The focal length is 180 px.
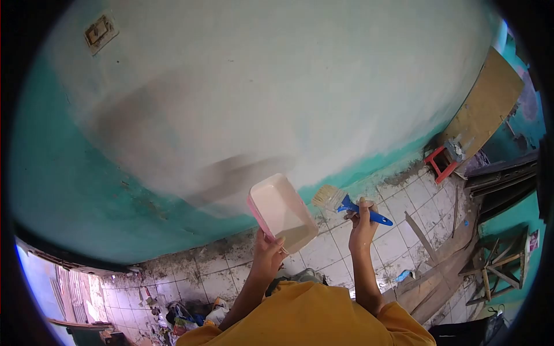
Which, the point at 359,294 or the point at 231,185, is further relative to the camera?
the point at 231,185

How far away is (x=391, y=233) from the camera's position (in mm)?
1298

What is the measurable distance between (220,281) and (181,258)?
0.44 m

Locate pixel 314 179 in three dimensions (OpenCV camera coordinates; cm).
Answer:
(20.3, 0.4, 103.2)

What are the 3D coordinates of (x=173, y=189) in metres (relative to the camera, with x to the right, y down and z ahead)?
(-0.434, 0.043, 0.628)

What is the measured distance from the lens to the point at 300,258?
1305 millimetres

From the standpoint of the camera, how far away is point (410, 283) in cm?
104.2

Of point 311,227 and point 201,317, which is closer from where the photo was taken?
point 311,227

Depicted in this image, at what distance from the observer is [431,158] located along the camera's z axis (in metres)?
1.44

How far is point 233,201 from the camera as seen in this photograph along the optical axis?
0.90 meters

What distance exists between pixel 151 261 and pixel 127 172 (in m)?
1.42

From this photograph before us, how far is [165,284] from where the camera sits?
1182mm

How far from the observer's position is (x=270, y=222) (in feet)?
1.53

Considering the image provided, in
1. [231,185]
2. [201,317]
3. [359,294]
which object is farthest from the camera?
[201,317]

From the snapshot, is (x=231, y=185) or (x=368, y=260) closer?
(x=368, y=260)

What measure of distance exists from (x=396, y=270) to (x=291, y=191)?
4.721 ft

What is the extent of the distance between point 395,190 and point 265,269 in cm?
162.4

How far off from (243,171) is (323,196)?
0.39 metres

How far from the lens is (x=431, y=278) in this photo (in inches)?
40.54

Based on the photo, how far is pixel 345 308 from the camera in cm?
25.6

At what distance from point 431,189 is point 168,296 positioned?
112.71 inches

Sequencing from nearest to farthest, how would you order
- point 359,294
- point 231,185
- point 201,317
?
point 359,294 → point 231,185 → point 201,317

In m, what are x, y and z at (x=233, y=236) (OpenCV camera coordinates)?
(-0.399, 0.496, 1.435)
